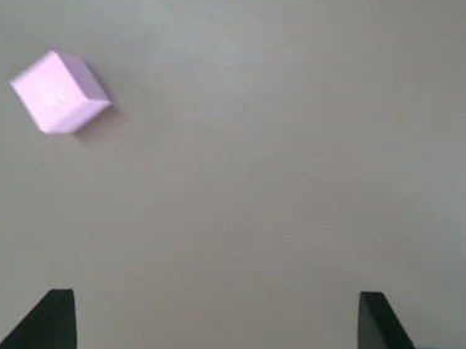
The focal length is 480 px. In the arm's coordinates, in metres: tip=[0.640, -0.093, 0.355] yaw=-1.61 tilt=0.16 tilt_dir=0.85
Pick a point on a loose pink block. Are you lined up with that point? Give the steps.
Loose pink block: pixel (60, 94)
Going straight down, the gripper lands at: (281, 198)
Error right in the picture: about -0.222 m
Error up in the picture: about 0.115 m
Picture right, in the arm's axes = (cos(yaw), sin(yaw)) = (cos(-1.61), sin(-1.61)) = (-0.039, -0.999)
Picture up, in the arm's axes = (-sin(yaw), cos(yaw)) = (0.999, -0.039)
Move = error right * picture right + error up * picture up = -0.222 * (-0.039, -0.999) + 0.115 * (0.999, -0.039) = (0.124, 0.217) m
Goal = tip + move = (0.640, -0.093) + (0.124, 0.217) = (0.764, 0.124) m
Length of the move = sqrt(0.124^2 + 0.217^2) = 0.250 m
Lined up (within 0.02 m)? 0.250 >= 0.02, so no
